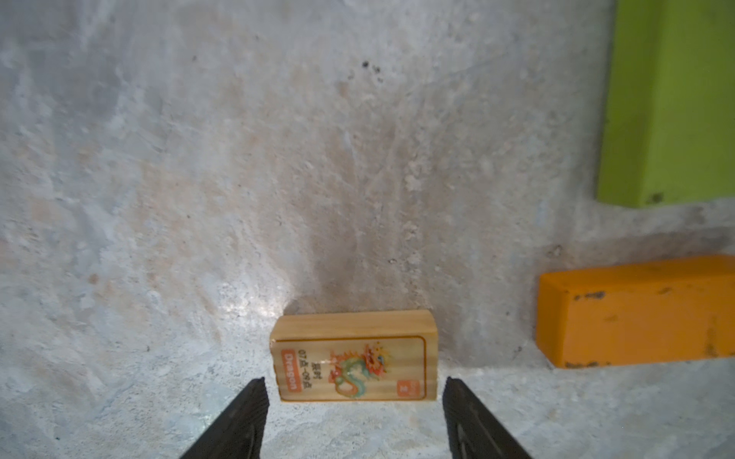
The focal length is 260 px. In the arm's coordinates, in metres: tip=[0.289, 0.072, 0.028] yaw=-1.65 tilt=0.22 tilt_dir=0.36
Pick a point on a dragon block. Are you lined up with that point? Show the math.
Dragon block: pixel (354, 349)
Where the gripper would land: (350, 393)
Offset right in the image ≈ 0.002 m
Offset up in the image ≈ 0.017 m
Image right, in the arm's axes = (cos(yaw), sin(yaw)) = (cos(-1.65), sin(-1.65)) = (-0.079, -0.997)
Image up, in the arm's axes = (-sin(yaw), cos(yaw)) = (0.997, -0.079)
Move = offset right × image right + offset up × image up = 0.002 × (-0.079, -0.997) + 0.017 × (0.997, -0.079) = (0.017, -0.003) m
Goal = tip + move = (0.289, 0.072) + (0.017, -0.003) = (0.306, 0.069) m
Distance to move = √(0.017² + (-0.003)²) = 0.017 m
Lined up (within 0.02 m)? 0.017 < 0.02, so yes
